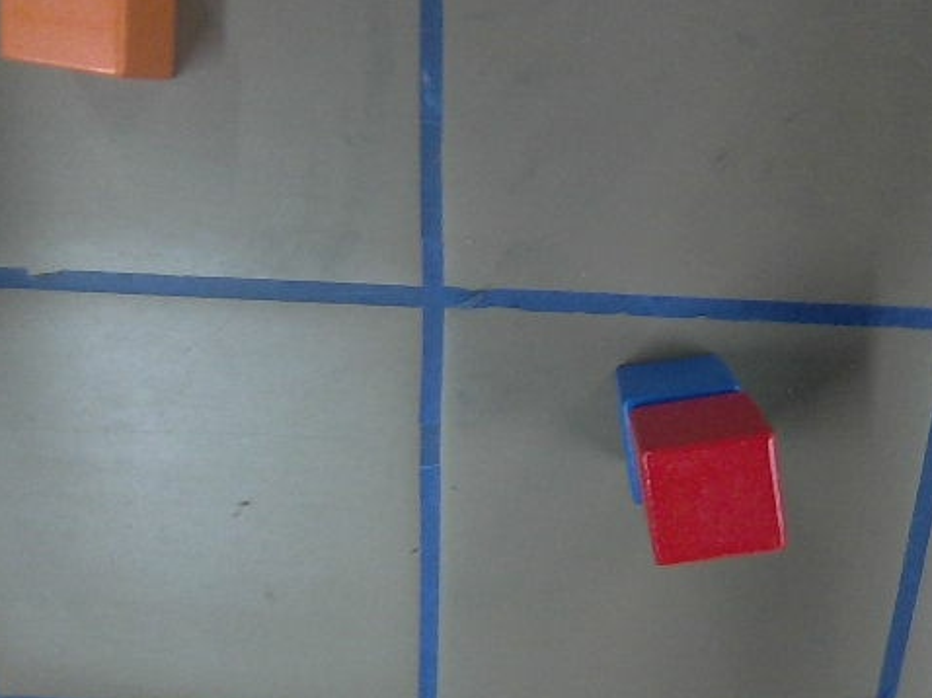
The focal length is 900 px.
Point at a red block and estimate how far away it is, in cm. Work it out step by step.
Pixel: (706, 449)
Endpoints: (698, 397), (721, 556)
Size in pixels = √((721 − 698)² + (556 − 397)²) = 161 px
Real size ≈ 6.4 cm
Depth = focal length × real size / size in pixels = 900 × 6.4 / 161 = 35.8 cm
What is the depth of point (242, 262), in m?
0.415
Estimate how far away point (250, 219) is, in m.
0.408
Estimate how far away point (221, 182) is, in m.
0.404
